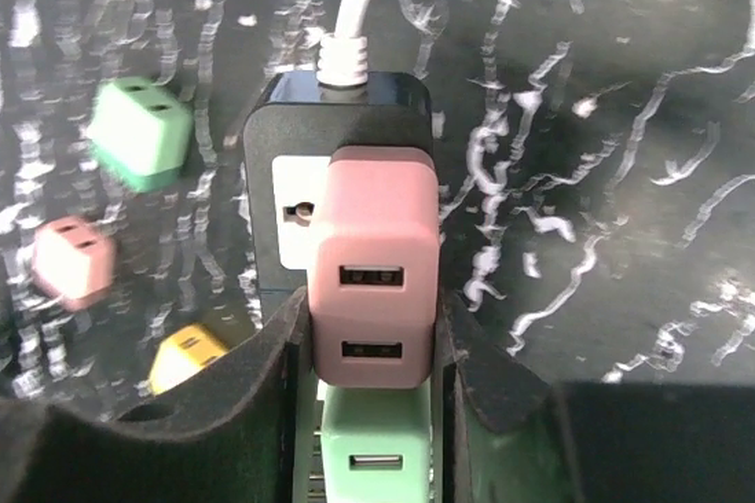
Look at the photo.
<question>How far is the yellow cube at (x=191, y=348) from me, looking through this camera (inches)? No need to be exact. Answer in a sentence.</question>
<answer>That's 14 inches.</answer>
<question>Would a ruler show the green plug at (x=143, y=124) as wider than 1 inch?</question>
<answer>yes</answer>
